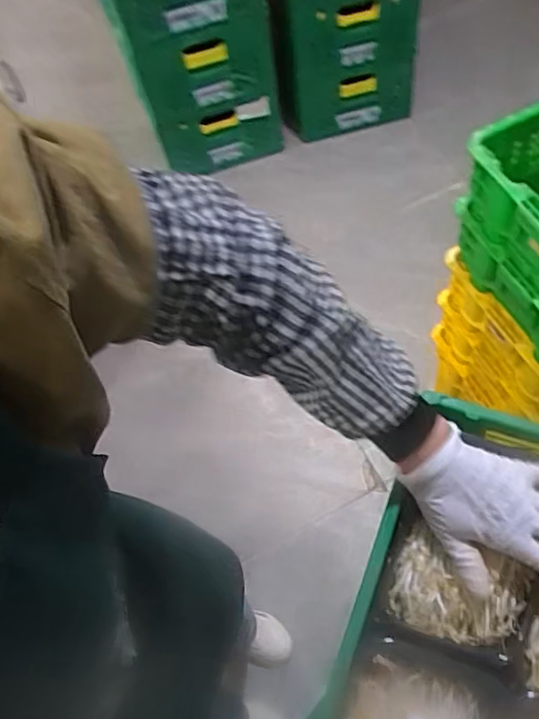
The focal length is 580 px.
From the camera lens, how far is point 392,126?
229.0cm

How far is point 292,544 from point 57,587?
127.8 cm

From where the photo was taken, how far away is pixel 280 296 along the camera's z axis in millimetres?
407

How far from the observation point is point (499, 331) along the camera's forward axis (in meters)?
1.070

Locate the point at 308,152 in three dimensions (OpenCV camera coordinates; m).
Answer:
(0.175, -0.724, 2.298)

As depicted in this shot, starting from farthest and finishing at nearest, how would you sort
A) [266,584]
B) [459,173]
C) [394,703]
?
[459,173], [266,584], [394,703]

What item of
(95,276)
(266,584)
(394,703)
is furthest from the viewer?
(266,584)

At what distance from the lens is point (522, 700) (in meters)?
0.387

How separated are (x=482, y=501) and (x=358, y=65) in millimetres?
2003

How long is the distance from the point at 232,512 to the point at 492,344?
0.801m

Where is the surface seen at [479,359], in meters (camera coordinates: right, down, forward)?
(0.465, 0.008, 1.225)

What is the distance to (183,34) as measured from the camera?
1.933m

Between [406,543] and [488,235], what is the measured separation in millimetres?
723

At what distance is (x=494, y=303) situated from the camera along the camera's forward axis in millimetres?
1071

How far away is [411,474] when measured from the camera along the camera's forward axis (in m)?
0.455

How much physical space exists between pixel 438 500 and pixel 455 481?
0.83 inches

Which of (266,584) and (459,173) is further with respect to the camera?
(459,173)

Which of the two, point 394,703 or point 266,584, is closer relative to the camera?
point 394,703

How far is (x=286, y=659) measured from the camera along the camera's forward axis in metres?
1.335

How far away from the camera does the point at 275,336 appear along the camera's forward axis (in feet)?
1.361

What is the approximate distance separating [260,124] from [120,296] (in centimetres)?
201.8

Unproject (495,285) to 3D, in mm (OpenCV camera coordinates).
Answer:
(430, -129, 1074)

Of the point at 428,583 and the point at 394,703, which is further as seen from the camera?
the point at 428,583
